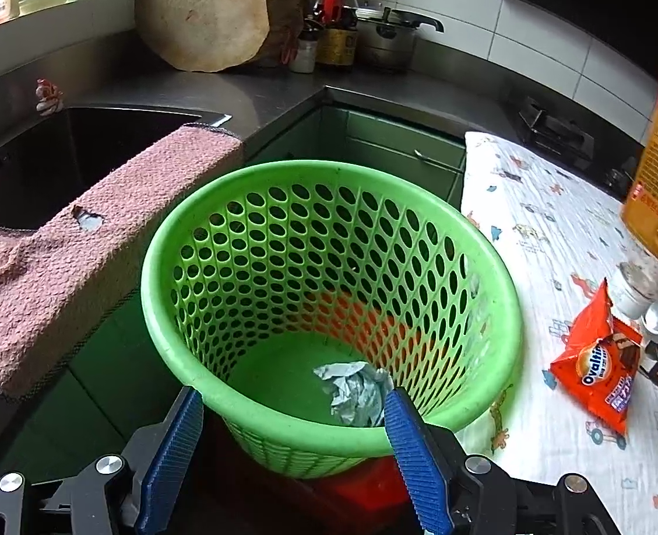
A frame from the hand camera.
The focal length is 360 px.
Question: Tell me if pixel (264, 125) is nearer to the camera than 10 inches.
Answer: No

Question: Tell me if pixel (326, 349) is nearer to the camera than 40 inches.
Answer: Yes

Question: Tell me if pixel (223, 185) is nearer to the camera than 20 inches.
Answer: Yes

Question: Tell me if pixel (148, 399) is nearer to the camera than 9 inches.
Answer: No

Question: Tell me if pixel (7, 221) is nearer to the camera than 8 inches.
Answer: No

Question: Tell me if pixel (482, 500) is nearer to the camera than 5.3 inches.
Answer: Yes

